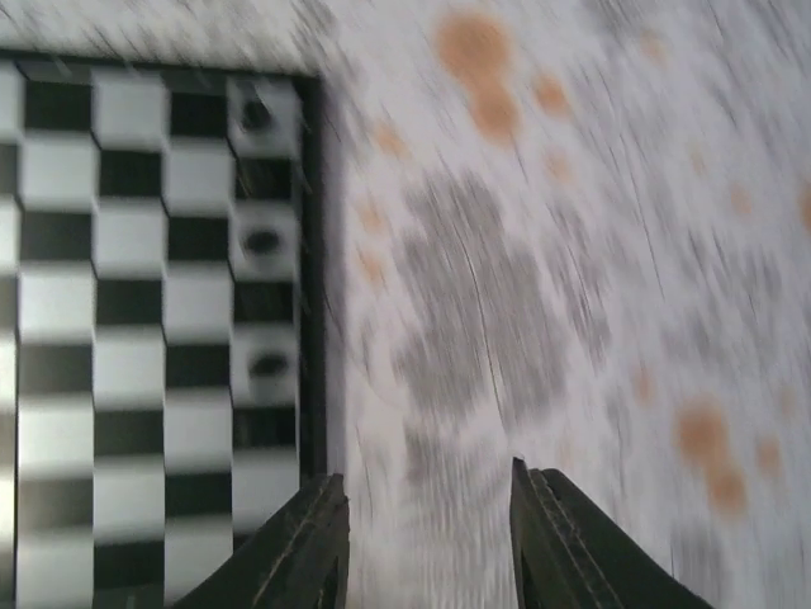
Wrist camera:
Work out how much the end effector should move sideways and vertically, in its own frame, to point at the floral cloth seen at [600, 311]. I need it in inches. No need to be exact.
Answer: 4 right; 3 down
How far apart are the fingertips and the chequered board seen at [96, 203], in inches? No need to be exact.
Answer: 10
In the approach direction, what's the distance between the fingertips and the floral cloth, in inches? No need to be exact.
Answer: 9
